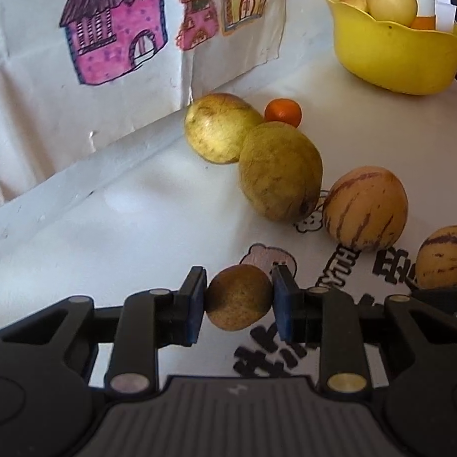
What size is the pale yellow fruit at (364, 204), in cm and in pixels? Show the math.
Physical size ≈ 4.8 cm
Edges: (364, 167), (366, 249)
Size in pixels = √((366 - 364)² + (249 - 167)²) = 82 px
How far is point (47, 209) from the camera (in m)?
0.211
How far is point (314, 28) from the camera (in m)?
0.452
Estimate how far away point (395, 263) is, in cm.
21.4
